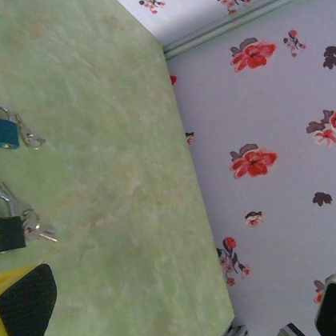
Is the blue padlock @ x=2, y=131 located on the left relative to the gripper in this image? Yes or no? yes
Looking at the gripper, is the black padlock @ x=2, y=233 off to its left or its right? Pretty sure it's left.
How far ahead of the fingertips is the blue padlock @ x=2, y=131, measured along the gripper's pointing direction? 0.192 m ahead.
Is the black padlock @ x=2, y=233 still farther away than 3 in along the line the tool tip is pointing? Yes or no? yes
